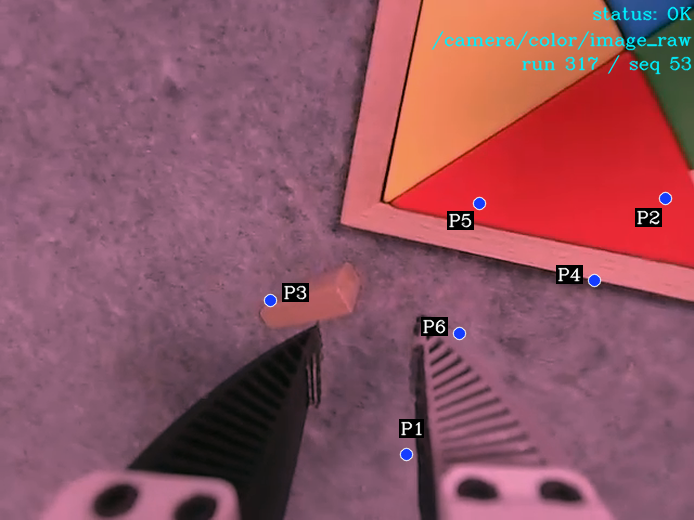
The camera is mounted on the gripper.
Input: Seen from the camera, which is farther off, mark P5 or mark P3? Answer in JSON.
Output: {"estimate": "mark P3"}
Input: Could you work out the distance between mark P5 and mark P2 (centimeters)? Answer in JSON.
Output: {"estimate_cm": 4.6}
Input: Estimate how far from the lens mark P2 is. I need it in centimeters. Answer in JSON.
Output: {"estimate_cm": 12.7}
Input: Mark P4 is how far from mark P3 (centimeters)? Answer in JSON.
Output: {"estimate_cm": 10.3}
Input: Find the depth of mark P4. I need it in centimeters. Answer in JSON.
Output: {"estimate_cm": 14.7}
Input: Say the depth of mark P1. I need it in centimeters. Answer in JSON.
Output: {"estimate_cm": 18.5}
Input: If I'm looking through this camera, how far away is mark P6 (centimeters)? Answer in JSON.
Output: {"estimate_cm": 16.1}
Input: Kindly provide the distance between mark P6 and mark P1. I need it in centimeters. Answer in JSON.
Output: {"estimate_cm": 5.6}
